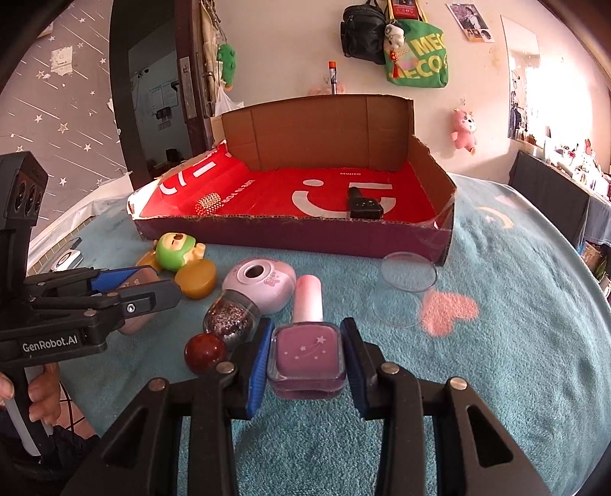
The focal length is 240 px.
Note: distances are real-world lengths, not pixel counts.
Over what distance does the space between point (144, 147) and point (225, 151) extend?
16.196 ft

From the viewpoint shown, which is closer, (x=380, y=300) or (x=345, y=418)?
(x=345, y=418)

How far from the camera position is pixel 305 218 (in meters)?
0.171

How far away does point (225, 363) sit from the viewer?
2.95 inches

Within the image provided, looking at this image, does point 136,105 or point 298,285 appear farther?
point 136,105

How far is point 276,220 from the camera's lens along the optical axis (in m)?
0.180

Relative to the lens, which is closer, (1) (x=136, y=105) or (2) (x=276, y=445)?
(2) (x=276, y=445)

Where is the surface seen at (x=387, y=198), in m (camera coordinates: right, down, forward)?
(0.106, -0.086, 0.284)

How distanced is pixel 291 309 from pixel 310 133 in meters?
0.332

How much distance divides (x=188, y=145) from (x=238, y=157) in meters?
4.023

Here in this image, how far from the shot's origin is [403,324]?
0.454 feet

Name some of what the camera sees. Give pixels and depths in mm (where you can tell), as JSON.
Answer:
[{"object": "clear cup", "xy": [405, 290]}, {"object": "square pink nail polish bottle", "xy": [307, 353], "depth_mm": 97}]

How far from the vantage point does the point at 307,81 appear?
0.977 meters

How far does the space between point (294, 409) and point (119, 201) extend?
705mm

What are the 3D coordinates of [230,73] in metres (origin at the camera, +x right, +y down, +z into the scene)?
(-0.363, -0.924, 0.798)

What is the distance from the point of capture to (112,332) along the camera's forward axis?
0.144 meters

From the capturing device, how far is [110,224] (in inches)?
13.91

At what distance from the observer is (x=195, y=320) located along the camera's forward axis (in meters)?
0.155
